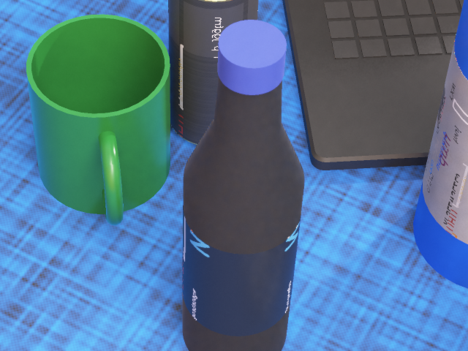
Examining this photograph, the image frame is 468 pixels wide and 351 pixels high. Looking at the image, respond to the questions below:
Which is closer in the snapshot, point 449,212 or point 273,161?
point 273,161

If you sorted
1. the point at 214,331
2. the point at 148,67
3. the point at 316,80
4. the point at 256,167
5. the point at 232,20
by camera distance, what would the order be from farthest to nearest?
1. the point at 316,80
2. the point at 148,67
3. the point at 232,20
4. the point at 214,331
5. the point at 256,167

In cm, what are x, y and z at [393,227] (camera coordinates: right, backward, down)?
(9.7, -80.9, 3.2)

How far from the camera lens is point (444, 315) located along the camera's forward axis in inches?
30.31

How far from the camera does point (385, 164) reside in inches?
32.87

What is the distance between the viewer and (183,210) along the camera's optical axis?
0.66 m

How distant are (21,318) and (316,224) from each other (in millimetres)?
187

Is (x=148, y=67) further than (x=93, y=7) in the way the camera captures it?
No

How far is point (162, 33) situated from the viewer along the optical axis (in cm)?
90.9

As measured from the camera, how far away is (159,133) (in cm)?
78.1

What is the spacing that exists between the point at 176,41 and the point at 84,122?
0.08m

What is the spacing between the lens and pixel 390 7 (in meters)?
0.91

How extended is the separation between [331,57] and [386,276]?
6.74 inches

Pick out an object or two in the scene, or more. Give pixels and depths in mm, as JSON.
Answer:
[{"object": "mug", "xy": [101, 82], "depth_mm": 834}]

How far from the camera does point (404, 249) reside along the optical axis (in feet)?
2.62

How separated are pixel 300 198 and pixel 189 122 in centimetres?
19.6

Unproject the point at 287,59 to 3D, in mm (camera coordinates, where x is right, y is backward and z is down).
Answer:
(37, -897, -79)

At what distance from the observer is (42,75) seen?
794 mm
